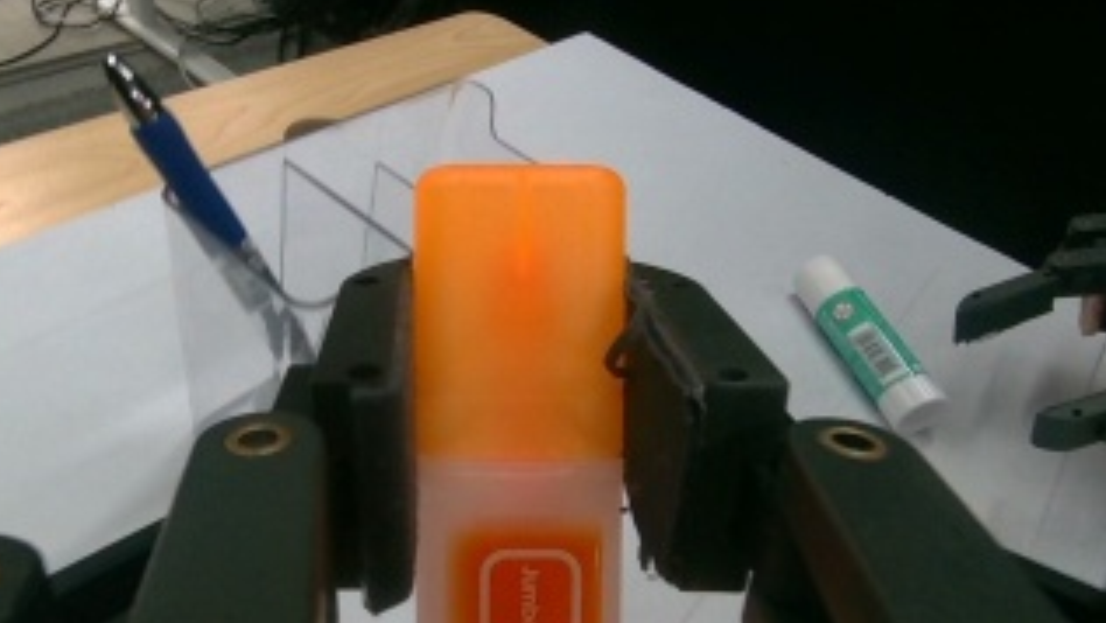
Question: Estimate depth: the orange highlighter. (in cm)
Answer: 8.8 centimeters.

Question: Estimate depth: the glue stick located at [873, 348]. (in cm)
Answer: 34.9 centimeters.

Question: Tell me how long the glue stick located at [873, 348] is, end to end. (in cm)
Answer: 9.9 centimeters.

